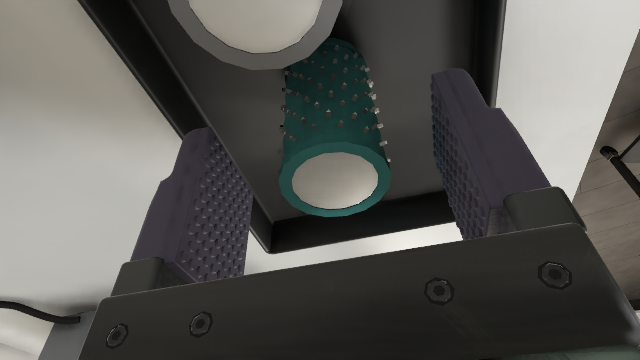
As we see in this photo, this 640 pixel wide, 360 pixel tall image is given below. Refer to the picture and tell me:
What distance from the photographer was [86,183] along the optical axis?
0.686 feet

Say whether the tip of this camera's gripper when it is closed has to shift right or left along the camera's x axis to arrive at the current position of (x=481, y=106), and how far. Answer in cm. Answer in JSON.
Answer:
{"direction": "right", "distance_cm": 3.9}

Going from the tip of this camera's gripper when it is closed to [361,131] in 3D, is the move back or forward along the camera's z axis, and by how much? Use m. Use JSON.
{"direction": "back", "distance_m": 0.020}

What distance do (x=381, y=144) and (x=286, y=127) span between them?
0.111 feet

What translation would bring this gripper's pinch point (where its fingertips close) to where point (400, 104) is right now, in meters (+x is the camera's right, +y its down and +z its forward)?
(0.035, -0.022, 0.041)

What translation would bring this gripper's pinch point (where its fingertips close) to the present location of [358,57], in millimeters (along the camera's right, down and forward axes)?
(12, -36, 17)

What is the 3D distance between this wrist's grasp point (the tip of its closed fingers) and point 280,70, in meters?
0.047

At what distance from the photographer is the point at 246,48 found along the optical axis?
0.082 m

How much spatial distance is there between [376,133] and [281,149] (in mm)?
32

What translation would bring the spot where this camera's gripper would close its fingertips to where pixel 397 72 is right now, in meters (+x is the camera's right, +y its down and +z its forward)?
(0.031, -0.033, 0.028)

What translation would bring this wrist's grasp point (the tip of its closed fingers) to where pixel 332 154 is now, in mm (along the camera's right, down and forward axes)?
(0, 6, -23)

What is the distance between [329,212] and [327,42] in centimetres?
6.7

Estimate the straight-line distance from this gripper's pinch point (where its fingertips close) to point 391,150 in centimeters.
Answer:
7.2

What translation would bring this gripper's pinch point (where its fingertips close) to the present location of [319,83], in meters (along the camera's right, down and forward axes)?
(-0.003, -0.019, -0.009)

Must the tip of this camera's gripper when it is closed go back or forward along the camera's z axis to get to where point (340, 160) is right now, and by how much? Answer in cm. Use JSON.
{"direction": "back", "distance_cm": 2.1}

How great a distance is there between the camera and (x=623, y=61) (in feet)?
0.530

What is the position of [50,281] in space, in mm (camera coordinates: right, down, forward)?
(-218, 82, 294)

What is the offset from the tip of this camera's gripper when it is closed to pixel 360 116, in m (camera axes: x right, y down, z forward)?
(0.010, -0.007, -0.015)

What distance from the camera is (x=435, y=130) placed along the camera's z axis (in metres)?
0.119

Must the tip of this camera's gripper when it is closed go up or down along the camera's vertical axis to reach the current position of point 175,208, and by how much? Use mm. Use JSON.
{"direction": "down", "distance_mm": 21}
